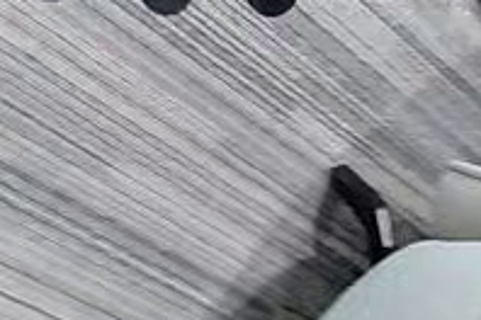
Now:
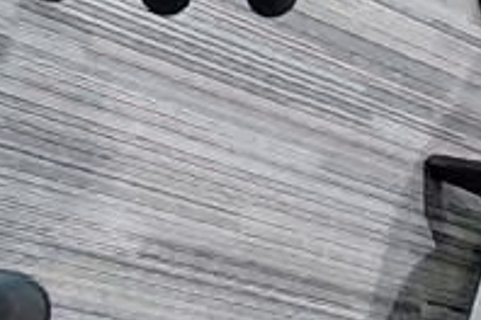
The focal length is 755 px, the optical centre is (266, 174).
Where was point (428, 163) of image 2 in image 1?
[334, 172]
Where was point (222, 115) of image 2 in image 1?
[130, 58]
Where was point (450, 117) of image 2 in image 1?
[377, 131]
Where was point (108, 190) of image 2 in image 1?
out of view
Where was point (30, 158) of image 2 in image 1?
out of view
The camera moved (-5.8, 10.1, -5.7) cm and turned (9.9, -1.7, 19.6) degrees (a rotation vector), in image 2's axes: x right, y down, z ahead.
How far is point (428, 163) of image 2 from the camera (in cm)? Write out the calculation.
Match in image 1: (334, 172)
Lens distortion: small
Corrected for the turn = (334, 172) rotated by (-9.9, 1.7, -19.6) degrees = (375, 274)
Disparity in y = 274 - 163 = 111 px
Pixels from centre = 274 - 174 = 100 px
Depth = (focal length * move down - pixels from centre * move ahead) / disparity = (755 * 10.1 - 100 * (-5.7)) / 111 = (7625.5 - (-570)) / 111 = 8195.5 / 111 = 73.8 cm
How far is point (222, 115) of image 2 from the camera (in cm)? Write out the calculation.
Match in image 1: (130, 58)
Lens distortion: small
Corrected for the turn = (130, 58) rotated by (-9.9, 1.7, -19.6) degrees = (145, 235)
Disparity in y = 235 - 115 = 120 px
Pixels from centre = 235 - 174 = 61 px
Depth = (focal length * move down - pixels from centre * move ahead) / disparity = (755 * 10.1 - 61 * (-5.7)) / 120 = (7625.5 - (-347.7)) / 120 = 7973.2 / 120 = 66.4 cm
